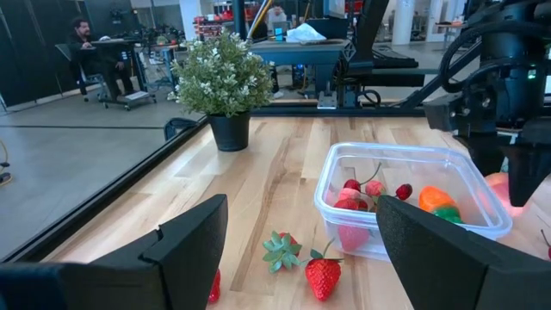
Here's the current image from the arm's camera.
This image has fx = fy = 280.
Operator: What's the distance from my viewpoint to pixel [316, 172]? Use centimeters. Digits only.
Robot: 45.7
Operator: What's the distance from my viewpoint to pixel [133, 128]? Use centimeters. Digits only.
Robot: 297.8
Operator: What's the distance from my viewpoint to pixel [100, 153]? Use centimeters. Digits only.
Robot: 248.4
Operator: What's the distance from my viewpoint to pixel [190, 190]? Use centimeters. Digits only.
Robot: 43.0
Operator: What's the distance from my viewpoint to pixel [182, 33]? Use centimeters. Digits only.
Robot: 405.6
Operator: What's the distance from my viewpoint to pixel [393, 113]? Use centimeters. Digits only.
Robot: 67.6
